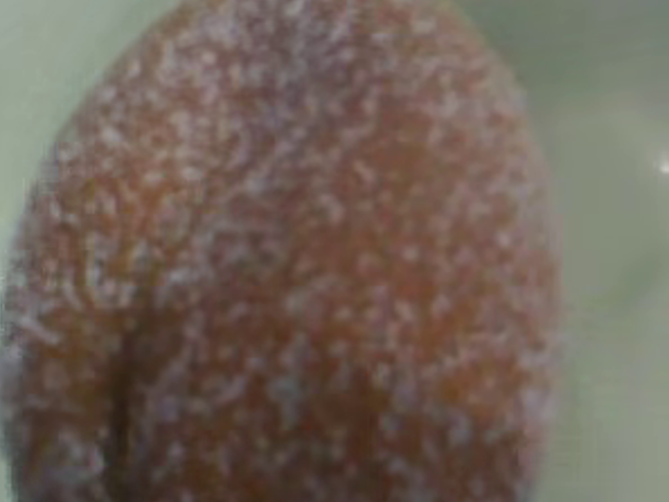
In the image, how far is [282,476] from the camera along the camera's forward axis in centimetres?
7.6

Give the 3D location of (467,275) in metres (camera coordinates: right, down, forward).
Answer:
(0.010, 0.002, 0.084)

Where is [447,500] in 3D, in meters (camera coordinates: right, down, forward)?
(0.008, 0.018, 0.081)

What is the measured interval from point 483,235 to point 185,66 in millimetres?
28

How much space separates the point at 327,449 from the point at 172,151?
2.7 cm

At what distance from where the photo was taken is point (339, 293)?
0.263ft

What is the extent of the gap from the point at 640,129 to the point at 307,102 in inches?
5.02

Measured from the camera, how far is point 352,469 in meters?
0.077

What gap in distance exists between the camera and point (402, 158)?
86 mm

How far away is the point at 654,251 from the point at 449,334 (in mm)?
131

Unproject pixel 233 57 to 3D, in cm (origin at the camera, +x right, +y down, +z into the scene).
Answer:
(-0.8, -1.6, 9.0)

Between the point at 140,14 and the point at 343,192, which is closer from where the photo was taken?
the point at 343,192

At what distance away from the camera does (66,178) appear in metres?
0.088

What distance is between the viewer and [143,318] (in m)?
0.081

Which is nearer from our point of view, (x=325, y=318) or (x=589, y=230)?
(x=325, y=318)

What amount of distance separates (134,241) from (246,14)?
0.074 ft

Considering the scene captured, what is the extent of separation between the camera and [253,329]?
79 millimetres

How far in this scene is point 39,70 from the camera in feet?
0.621

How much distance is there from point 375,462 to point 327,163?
0.023 meters

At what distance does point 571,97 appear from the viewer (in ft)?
0.662

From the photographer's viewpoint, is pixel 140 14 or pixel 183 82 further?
pixel 140 14
